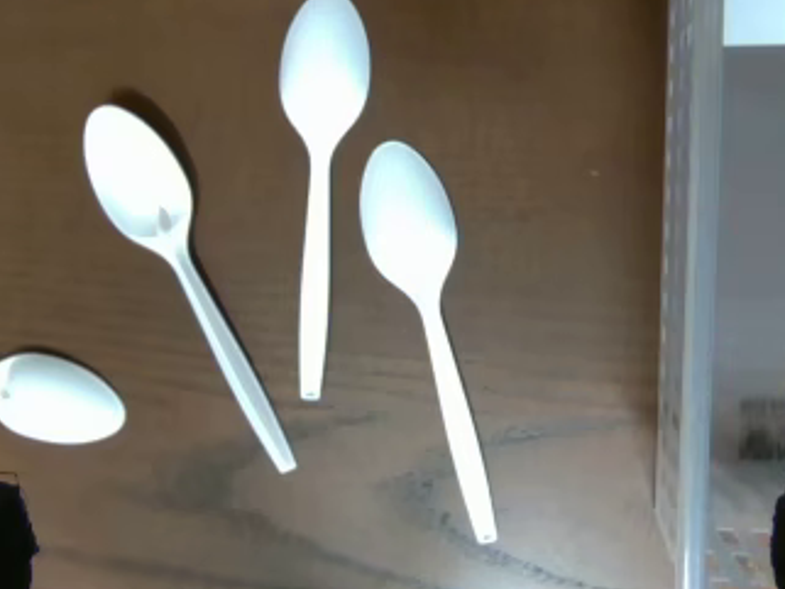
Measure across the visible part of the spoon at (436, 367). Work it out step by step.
True size: about 15.2 cm
Edges: (392, 144), (464, 505)
Apparent size = sqrt((464 - 392)^2 + (505 - 144)^2) = 368 px
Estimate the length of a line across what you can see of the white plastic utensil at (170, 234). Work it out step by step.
True size: about 13.8 cm
Edges: (96, 111), (268, 398)
Apparent size = sqrt((268 - 96)^2 + (398 - 111)^2) = 335 px
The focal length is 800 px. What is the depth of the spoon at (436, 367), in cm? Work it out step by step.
Distance = focal length * true size / apparent size = 800 * 15.2 / 368 = 33.0 cm
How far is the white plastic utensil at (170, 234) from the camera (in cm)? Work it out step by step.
Distance = focal length * true size / apparent size = 800 * 13.8 / 335 = 33.0 cm
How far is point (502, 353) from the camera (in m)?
0.324
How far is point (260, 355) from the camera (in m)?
0.334
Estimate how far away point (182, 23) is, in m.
0.332
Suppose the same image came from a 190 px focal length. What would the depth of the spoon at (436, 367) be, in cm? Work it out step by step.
Distance = focal length * true size / apparent size = 190 * 15.2 / 368 = 7.8 cm
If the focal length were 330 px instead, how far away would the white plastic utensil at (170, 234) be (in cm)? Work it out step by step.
Distance = focal length * true size / apparent size = 330 * 13.8 / 335 = 13.6 cm
